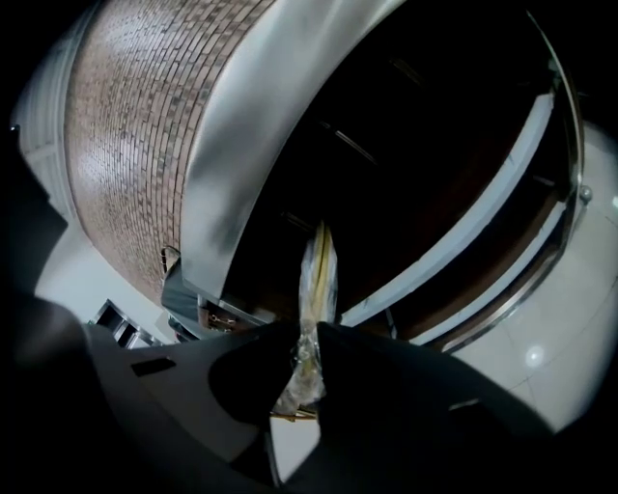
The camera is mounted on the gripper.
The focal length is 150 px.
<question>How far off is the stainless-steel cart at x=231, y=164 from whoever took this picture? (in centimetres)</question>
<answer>10 centimetres.</answer>
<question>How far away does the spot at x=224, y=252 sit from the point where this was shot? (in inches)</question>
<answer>6 inches.</answer>
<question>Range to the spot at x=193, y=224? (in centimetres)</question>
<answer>13 centimetres.</answer>
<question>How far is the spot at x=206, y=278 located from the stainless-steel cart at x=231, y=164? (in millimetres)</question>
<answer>165 millimetres.</answer>
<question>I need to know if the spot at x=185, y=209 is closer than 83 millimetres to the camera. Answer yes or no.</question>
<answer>No.</answer>
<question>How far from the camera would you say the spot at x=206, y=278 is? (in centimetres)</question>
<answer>18 centimetres.</answer>
